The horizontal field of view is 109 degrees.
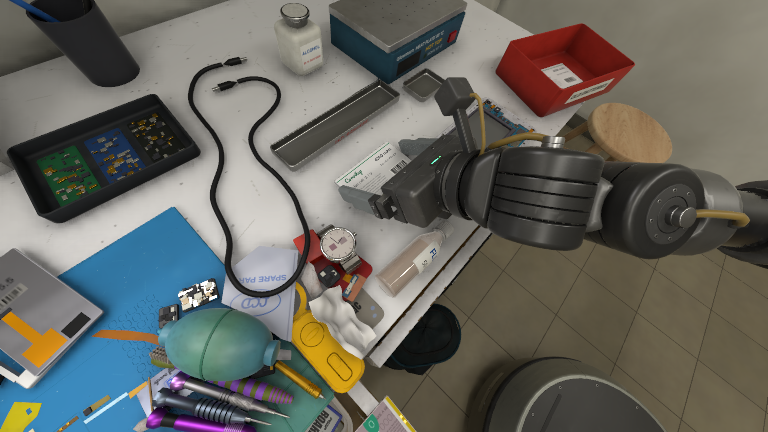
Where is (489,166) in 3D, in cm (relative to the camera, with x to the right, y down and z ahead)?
(9.1, -4.3, 23.9)

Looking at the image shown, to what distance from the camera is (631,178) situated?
20.5 cm

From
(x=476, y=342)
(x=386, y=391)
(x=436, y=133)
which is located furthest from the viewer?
(x=476, y=342)

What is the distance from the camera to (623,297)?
1181 millimetres

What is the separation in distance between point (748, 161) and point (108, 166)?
7.069 ft

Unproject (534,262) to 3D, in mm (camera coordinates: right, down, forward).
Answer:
(655, 203, 1209)

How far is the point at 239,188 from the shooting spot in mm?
363

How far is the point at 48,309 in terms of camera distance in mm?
268

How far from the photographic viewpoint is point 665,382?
1043 mm

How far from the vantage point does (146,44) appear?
466mm

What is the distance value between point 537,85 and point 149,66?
636 mm

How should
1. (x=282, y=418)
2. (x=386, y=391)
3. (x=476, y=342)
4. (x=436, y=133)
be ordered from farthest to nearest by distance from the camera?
(x=476, y=342), (x=386, y=391), (x=436, y=133), (x=282, y=418)

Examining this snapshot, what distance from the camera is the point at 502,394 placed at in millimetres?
792

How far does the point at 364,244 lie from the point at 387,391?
2.631 ft

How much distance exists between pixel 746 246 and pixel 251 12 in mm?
776

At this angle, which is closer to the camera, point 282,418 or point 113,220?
point 282,418

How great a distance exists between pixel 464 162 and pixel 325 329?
213 millimetres

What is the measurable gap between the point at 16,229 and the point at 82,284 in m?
0.11

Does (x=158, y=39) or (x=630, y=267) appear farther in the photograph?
(x=630, y=267)

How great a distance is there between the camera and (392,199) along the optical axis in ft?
0.96

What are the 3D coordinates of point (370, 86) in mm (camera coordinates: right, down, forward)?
(-23, -217, 464)

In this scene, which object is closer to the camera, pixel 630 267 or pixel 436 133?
pixel 436 133

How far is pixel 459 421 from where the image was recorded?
91.3 centimetres
